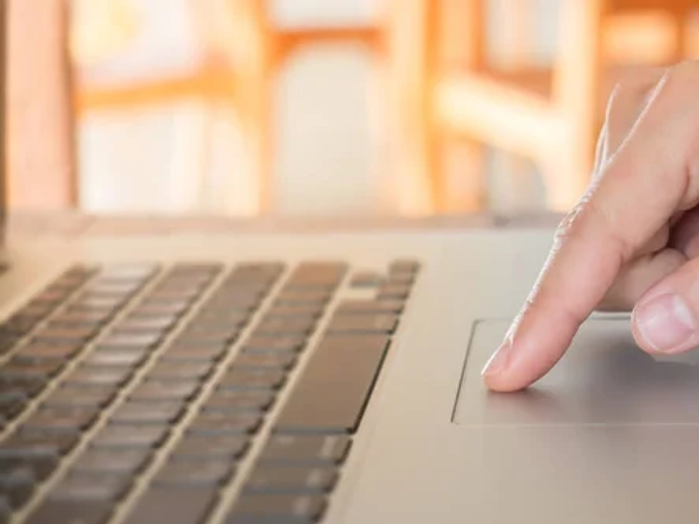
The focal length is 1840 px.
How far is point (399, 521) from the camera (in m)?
0.36
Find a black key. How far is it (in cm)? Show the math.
Location: (333, 385)
Opposite edges: (292, 433), (377, 336)
Apparent span = √((377 − 292)² + (433 − 336)²) = 129 px
Real span ≈ 2.9 cm
Distance from the camera = focal length × real span ÷ apparent span = 1840 × 2.9 ÷ 129 = 41.4 cm
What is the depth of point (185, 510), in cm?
35.7
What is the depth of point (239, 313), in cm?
46.9
